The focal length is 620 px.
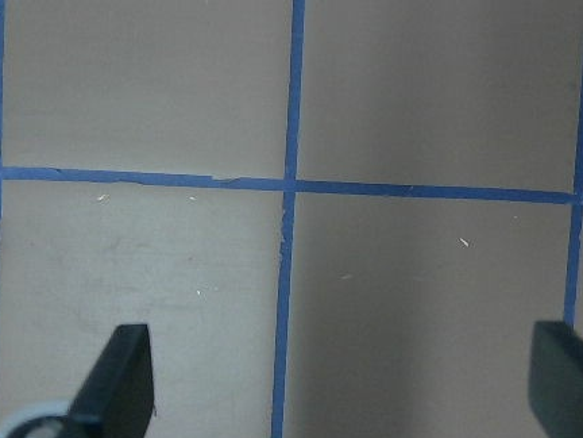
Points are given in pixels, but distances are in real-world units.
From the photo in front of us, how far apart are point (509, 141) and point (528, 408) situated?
22.4 centimetres

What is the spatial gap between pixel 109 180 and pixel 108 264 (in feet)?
0.225

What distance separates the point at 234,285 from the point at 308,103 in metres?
0.162

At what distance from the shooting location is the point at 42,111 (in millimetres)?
501

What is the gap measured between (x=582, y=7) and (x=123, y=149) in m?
0.398

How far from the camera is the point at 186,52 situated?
0.502 metres

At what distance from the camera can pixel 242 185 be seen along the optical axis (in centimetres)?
51.1

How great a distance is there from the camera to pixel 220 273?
0.516 m

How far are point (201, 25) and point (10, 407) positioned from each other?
0.349 metres

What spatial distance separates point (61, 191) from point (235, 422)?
0.237m

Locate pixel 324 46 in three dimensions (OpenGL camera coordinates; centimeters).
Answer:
(2.7, 14.1, -50.5)

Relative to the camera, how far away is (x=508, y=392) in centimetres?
53.0

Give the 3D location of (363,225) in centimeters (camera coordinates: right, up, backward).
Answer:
(6.0, -0.5, -51.7)

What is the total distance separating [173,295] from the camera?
1.694ft

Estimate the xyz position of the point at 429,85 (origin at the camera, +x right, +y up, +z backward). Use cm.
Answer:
(11.4, 11.0, -51.1)

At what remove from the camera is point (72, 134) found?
50.3 centimetres

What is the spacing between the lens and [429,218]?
51.9 cm

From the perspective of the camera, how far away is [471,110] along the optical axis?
514 mm
